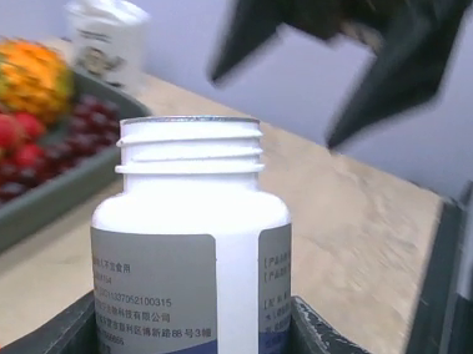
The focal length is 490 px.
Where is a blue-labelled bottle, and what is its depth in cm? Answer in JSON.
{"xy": [189, 299], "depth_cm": 10.1}
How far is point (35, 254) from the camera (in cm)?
45.8
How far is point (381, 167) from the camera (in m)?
0.76
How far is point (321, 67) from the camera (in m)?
0.72
